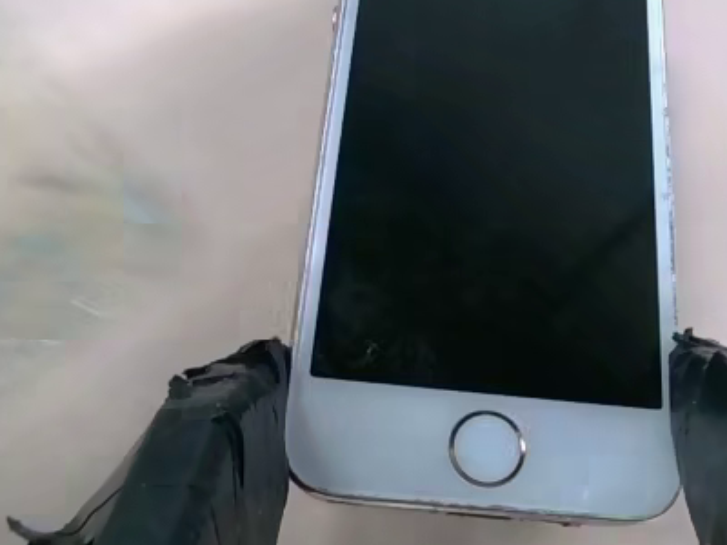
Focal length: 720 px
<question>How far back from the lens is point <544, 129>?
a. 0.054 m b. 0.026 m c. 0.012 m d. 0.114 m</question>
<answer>d. 0.114 m</answer>
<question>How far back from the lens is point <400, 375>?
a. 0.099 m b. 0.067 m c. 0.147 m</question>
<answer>a. 0.099 m</answer>
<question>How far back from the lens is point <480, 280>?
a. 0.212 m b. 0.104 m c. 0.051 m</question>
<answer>b. 0.104 m</answer>
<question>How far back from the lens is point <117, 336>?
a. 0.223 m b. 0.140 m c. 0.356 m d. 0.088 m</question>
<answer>b. 0.140 m</answer>
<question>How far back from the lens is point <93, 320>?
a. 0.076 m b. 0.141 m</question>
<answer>b. 0.141 m</answer>
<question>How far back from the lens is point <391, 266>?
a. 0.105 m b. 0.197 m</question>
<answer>a. 0.105 m</answer>
